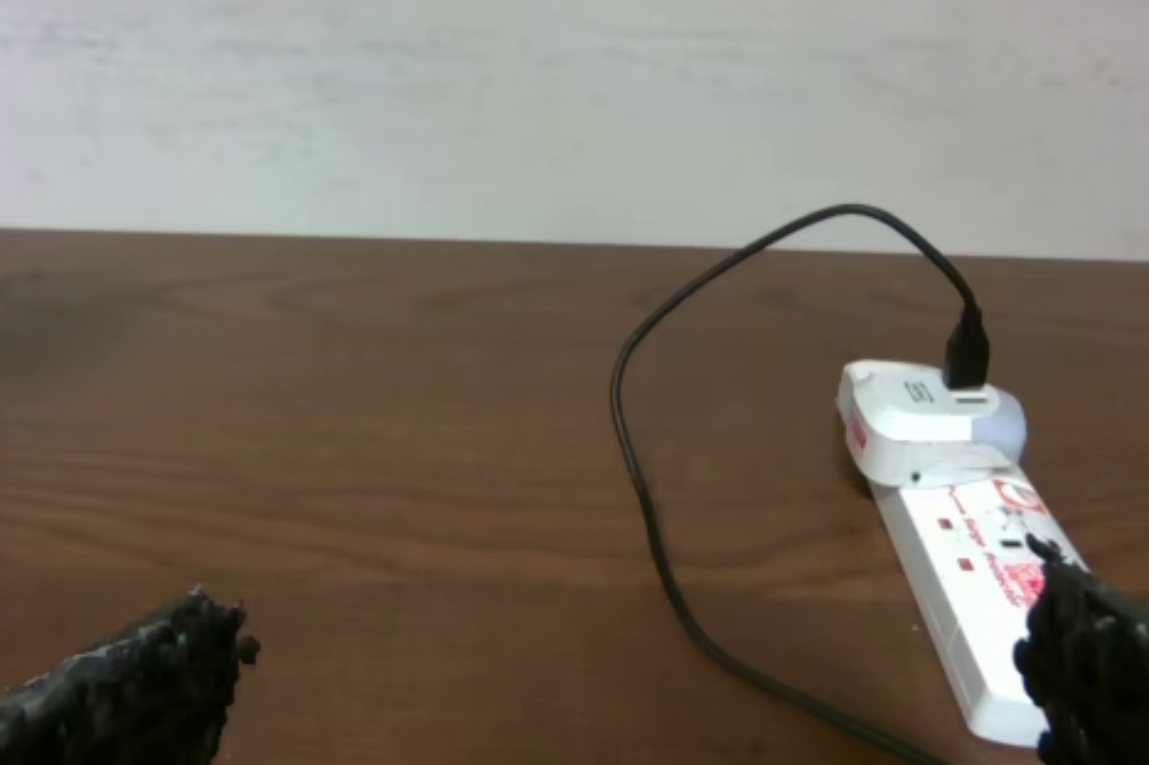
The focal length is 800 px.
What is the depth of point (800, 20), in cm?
51.9
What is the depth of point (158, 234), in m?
0.61
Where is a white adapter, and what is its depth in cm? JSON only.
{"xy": [936, 441], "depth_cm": 32.8}
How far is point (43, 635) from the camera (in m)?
0.29
